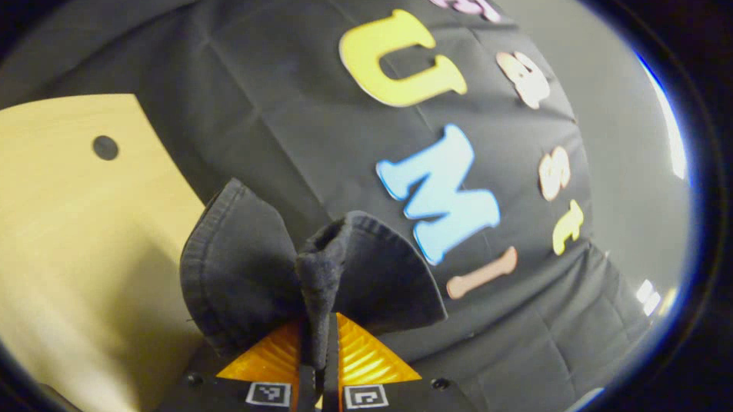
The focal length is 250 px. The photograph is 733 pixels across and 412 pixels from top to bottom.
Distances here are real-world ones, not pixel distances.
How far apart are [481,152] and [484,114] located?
0.162m

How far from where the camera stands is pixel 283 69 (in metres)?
0.598

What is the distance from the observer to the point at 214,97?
0.565m

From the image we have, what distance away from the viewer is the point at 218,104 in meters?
0.573

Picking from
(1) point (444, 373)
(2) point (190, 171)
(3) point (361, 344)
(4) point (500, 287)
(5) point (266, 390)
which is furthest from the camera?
(4) point (500, 287)

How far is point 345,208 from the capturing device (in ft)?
2.361

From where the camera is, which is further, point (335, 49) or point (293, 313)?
point (335, 49)

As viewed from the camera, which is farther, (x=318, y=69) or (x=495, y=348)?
(x=495, y=348)

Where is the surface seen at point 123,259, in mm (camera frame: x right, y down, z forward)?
(-343, 88, 215)

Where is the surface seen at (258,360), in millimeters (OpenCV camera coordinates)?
(-40, 71, 73)

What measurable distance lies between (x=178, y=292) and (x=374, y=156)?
0.621m

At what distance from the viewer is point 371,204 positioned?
73.5 centimetres

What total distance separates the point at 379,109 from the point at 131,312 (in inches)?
30.64

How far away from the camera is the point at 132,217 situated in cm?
26.9

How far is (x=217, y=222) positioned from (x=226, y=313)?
5.4cm

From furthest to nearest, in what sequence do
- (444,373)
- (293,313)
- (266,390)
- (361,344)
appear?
(444,373)
(293,313)
(361,344)
(266,390)

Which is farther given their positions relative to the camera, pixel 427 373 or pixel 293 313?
pixel 427 373

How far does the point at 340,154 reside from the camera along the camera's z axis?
68.3cm

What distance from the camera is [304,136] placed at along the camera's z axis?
65.1 centimetres

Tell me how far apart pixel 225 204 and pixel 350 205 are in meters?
0.607

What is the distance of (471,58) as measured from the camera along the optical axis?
702mm

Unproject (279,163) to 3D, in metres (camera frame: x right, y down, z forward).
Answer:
(-0.240, -0.138, 0.649)

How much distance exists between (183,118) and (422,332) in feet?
4.152
